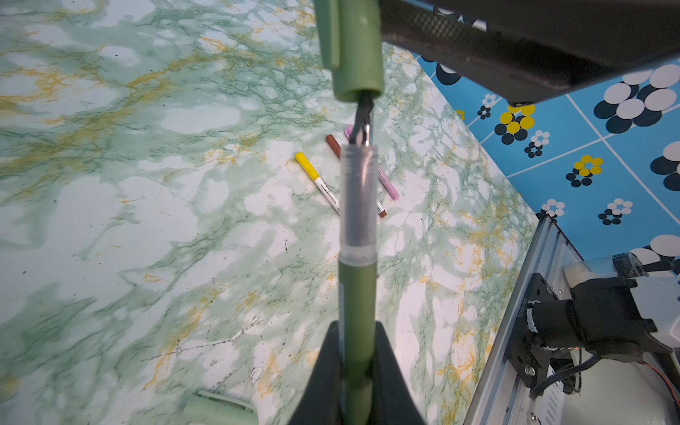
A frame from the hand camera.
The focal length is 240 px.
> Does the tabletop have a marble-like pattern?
Yes, the tabletop has a marble-like pattern.
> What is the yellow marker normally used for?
It is normally used for drawing, colouring or writing.
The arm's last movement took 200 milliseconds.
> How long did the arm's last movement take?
200 milliseconds
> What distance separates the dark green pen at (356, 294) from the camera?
65 millimetres
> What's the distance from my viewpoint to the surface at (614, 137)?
485 millimetres
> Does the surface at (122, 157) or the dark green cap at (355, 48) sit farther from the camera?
the surface at (122, 157)
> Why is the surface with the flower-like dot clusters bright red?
It isn't red; the surface with the dot clusters is blue.
